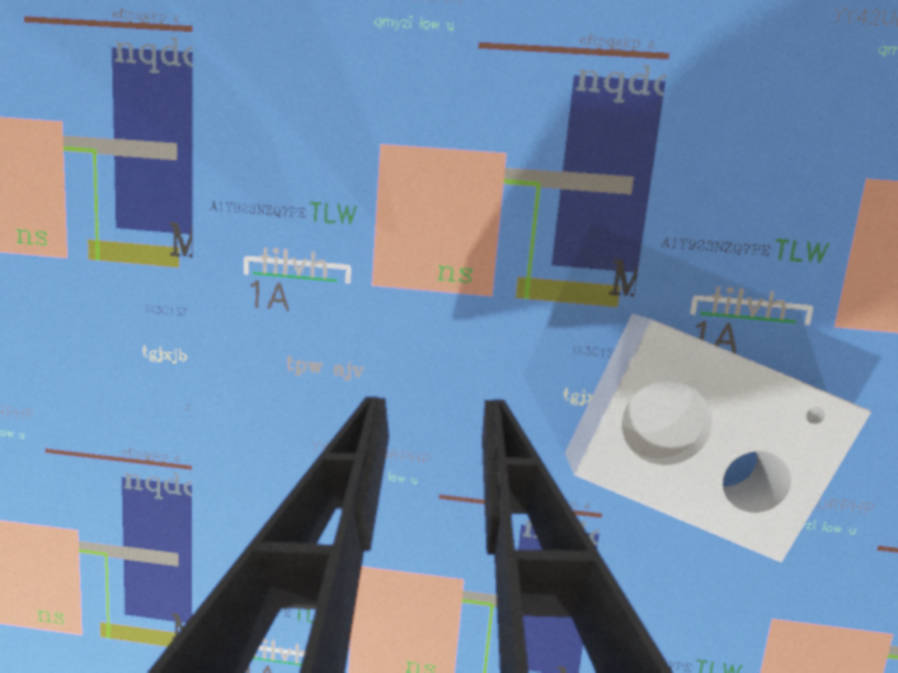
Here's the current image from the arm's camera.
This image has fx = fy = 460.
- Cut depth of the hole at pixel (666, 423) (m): 0.006 m
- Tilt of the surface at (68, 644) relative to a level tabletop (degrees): 0 degrees
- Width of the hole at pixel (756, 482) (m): 0.022 m
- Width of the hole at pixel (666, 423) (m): 0.029 m
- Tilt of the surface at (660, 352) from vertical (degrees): 90 degrees
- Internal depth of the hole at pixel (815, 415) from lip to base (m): 0.003 m
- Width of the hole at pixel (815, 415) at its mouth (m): 0.006 m
